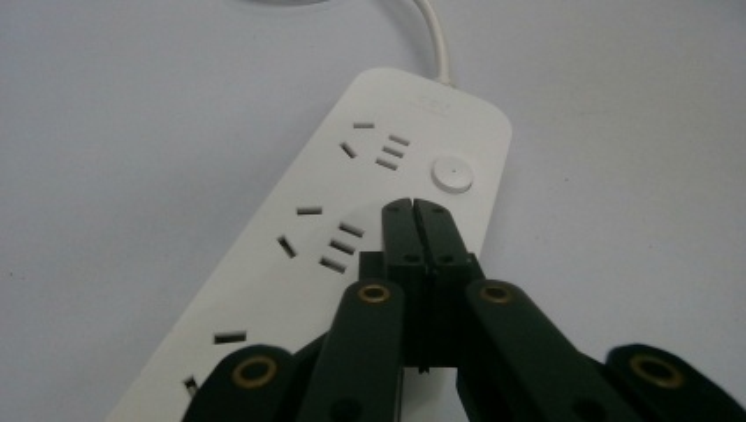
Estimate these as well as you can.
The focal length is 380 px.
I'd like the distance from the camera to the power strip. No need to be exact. roughly 138 millimetres
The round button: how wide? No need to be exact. roughly 14 millimetres
